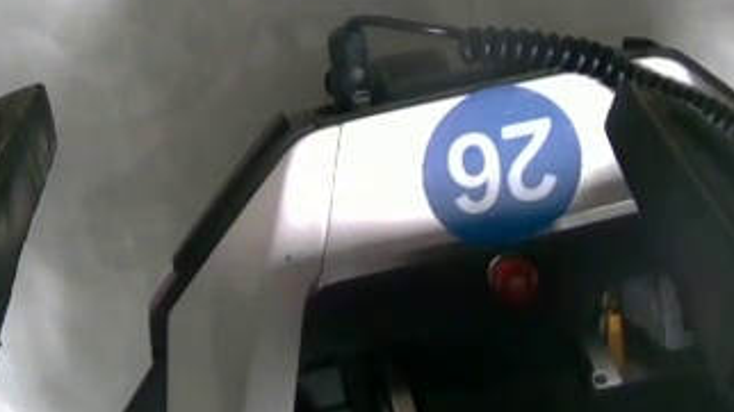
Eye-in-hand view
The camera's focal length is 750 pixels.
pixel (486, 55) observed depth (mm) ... 448
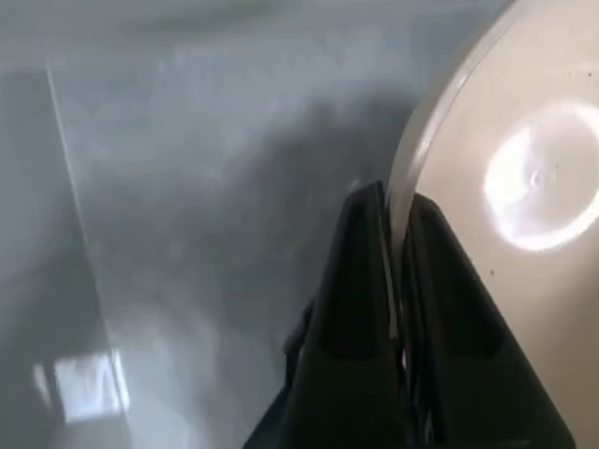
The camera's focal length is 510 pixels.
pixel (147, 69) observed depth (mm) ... 667
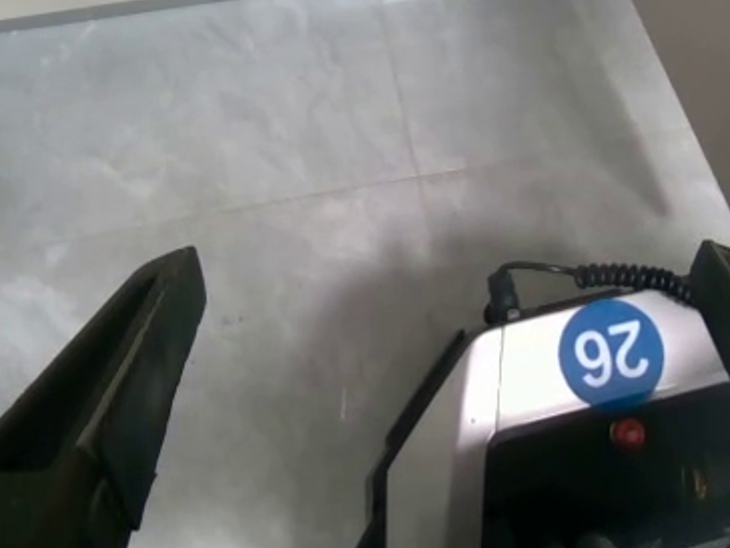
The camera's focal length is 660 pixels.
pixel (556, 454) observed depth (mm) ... 558
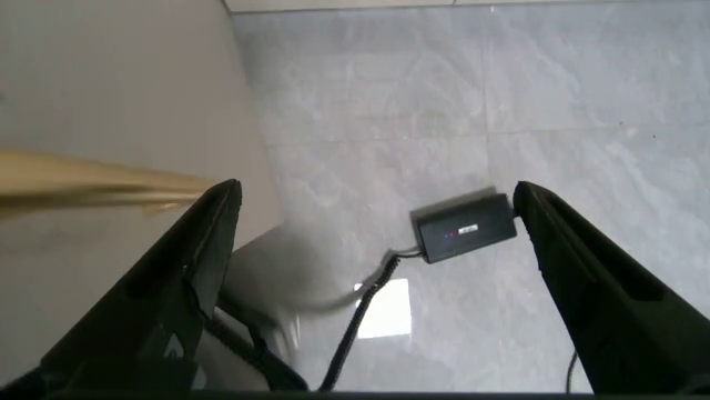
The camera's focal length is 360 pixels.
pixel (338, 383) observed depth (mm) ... 797
